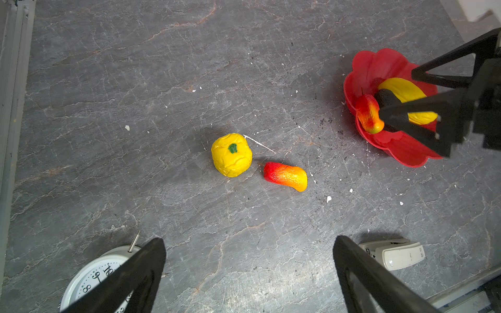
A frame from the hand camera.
**With the photo rotated by one half turn, is the white alarm clock at (96, 271) to the left or right of the round bumpy yellow plastic fruit at (232, 153)?**
Right.

**From the camera's viewpoint, should the white alarm clock at (96, 271) be moved left or right to close the sideways gap to the red-to-yellow mango-shaped plastic fruit at (280, 174)?**
Right.

**A person stands in front of the camera, facing it. Which of their hands, right or left, is nearer to the red flower-shaped fruit bowl at (378, 66)?**
Left.

**If a horizontal line swept down the image from its top edge, which would it touch first, the round bumpy yellow plastic fruit at (232, 153) or the white alarm clock at (96, 271)?**
The round bumpy yellow plastic fruit.

